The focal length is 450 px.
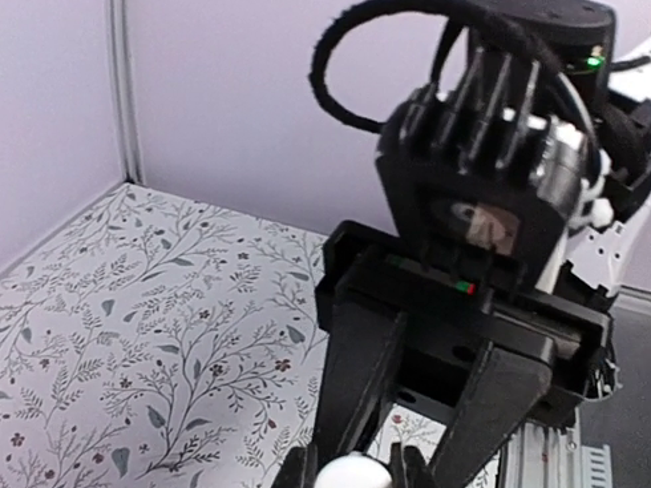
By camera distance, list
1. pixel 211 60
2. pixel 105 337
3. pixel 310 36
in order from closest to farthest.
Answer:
1. pixel 105 337
2. pixel 310 36
3. pixel 211 60

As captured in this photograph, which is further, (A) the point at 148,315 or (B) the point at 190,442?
(A) the point at 148,315

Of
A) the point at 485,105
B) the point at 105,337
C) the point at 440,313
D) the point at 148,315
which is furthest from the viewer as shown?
the point at 148,315

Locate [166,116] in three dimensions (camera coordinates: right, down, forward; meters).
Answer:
(-0.288, -0.227, 0.762)

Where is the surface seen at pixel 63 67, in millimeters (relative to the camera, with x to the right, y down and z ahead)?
(-425, -279, 608)

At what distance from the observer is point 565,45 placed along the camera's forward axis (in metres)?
0.129

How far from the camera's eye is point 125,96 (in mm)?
752

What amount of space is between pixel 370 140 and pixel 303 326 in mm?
295

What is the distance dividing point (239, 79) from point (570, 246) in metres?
0.536

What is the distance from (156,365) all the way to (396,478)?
1.521ft

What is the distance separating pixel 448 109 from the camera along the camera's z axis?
0.067 meters

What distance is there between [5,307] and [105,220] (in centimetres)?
23.6

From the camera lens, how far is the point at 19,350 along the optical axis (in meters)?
0.467

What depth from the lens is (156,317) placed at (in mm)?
542

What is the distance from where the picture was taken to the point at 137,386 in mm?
457

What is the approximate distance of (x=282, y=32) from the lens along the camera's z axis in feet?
2.023

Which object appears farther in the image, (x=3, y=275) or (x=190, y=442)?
(x=3, y=275)

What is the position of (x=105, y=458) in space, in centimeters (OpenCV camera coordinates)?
(-22.0, 21.1, 38.1)

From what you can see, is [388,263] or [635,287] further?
[635,287]

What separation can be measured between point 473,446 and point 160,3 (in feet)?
2.527

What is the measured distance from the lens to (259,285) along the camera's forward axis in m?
0.610

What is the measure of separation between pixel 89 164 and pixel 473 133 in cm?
81.9

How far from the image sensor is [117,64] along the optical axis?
2.333ft
